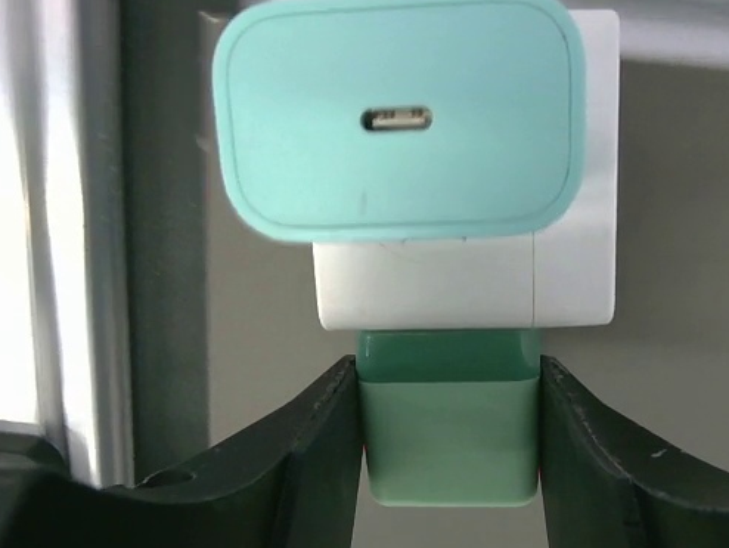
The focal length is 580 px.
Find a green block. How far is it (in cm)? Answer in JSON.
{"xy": [449, 429], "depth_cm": 12.5}
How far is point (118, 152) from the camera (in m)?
0.178
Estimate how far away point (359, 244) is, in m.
0.113
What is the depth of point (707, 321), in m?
0.175
